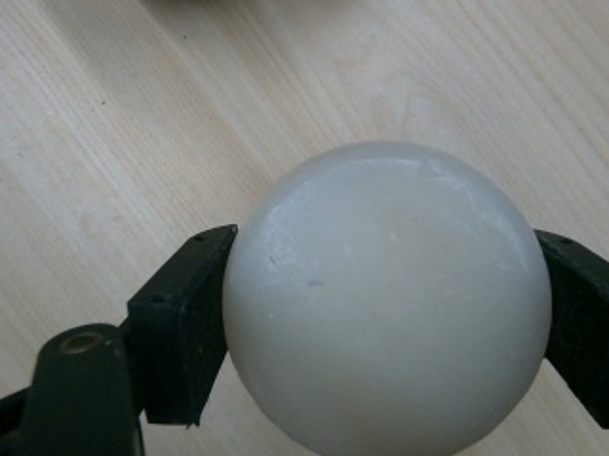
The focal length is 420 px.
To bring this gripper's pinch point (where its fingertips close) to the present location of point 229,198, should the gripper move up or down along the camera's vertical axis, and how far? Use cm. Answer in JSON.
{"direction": "up", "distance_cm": 1.8}

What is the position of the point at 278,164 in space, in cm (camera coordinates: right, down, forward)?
(-1.0, -2.6, 17.2)

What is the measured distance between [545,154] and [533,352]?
4.88 inches

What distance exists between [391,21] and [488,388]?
0.154m

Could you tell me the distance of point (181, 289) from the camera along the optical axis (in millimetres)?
72

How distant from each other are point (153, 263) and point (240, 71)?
87 millimetres

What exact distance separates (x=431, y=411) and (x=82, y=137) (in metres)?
0.168

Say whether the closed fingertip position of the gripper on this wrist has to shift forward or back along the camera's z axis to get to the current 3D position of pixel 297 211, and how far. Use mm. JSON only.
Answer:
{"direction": "back", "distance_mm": 36}

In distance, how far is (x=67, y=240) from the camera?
0.174 metres

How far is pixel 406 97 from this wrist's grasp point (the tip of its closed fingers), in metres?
0.089

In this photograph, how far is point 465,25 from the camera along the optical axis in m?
0.171

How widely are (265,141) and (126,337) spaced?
4.59 inches

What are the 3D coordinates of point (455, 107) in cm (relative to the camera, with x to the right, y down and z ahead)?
(6.4, -5.1, 17.0)

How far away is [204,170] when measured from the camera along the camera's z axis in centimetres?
17.3

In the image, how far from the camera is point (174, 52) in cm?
17.5

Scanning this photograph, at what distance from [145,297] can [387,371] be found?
0.141 feet

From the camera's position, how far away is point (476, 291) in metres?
0.071

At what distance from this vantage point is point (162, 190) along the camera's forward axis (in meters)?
0.173

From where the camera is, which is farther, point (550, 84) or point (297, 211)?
point (550, 84)

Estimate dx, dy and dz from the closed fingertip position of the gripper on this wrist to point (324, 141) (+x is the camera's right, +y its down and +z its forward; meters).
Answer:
(-0.010, -0.042, 0.060)

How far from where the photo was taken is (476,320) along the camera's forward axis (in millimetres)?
71

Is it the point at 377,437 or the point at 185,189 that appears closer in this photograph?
the point at 377,437

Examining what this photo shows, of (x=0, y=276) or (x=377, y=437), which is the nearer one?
(x=377, y=437)

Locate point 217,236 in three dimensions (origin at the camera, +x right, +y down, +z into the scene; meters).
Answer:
(-0.018, 0.002, 0.092)

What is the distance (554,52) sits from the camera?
0.555ft
